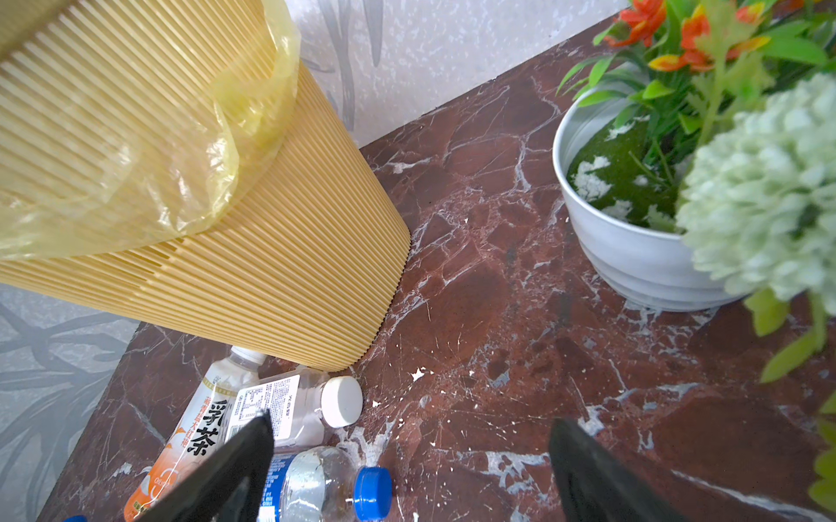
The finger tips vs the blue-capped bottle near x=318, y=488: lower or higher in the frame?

higher

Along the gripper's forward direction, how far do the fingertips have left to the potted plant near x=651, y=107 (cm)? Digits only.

8.1

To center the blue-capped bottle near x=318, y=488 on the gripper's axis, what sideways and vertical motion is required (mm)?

left: 65, then down: 152

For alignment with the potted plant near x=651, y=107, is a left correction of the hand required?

no

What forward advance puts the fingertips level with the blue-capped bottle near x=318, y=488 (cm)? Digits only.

6.4

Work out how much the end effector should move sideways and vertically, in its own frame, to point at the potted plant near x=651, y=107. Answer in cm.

right: 10.9, then up: 8.7

